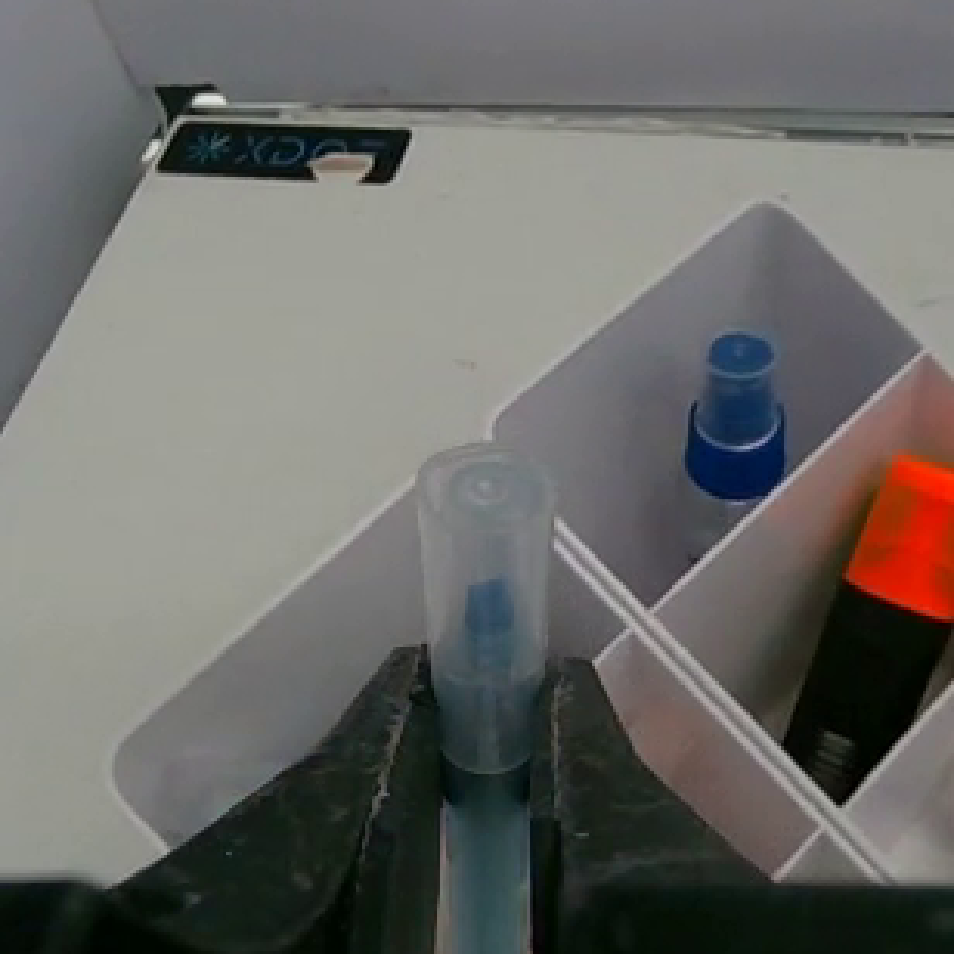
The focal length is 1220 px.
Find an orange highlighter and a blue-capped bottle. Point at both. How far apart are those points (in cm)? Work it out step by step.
Orange highlighter: pixel (912, 568), depth: about 27.6 cm
Blue-capped bottle: pixel (732, 459), depth: about 27.2 cm
Offset in the image plane: about 4.8 cm
Depth offset = 27.6 - 27.2 = 0.4 cm
Distance = sqrt(offset in the image plane^2 + depth offset^2) = sqrt(4.8^2 + 0.4^2) = 4.8 cm
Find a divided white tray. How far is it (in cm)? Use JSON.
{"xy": [608, 456], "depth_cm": 27.7}
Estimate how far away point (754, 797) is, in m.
0.250
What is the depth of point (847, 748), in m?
0.291
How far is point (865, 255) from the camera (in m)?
0.442
